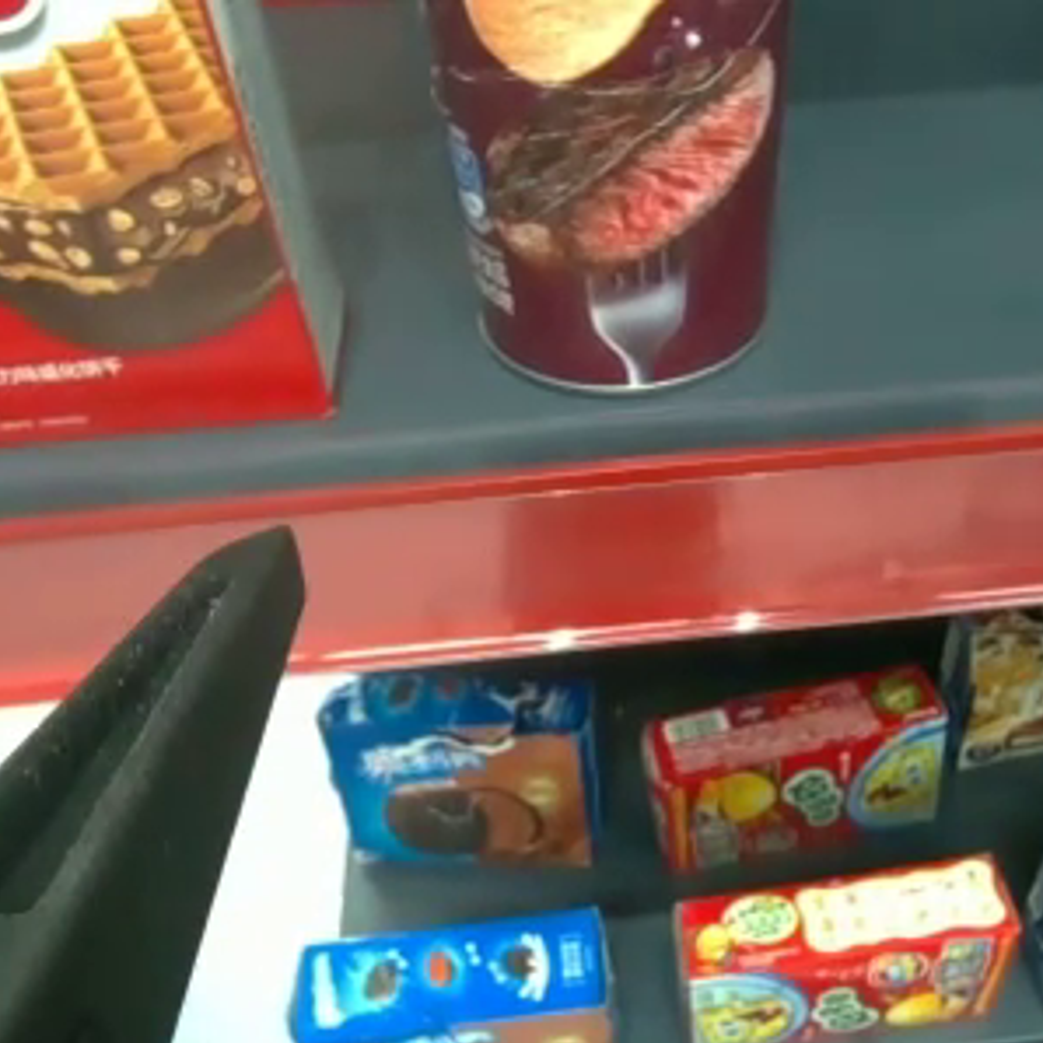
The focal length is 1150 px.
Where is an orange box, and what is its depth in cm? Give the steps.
Location: (820, 960)
Opposite edges: (687, 981), (1019, 929)
Size in pixels = √((1019 - 687)² + (981 - 929)²) = 336 px
Actual size ≈ 13.9 cm
Depth = focal length × actual size / size in pixels = 1150 × 13.9 / 336 = 47.6 cm
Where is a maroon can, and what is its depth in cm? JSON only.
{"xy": [603, 92], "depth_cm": 19.2}
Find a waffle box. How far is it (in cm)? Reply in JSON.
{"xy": [12, 211], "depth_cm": 19.6}
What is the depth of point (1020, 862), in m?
0.561
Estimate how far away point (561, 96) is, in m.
0.193
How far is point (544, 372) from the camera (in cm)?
23.6
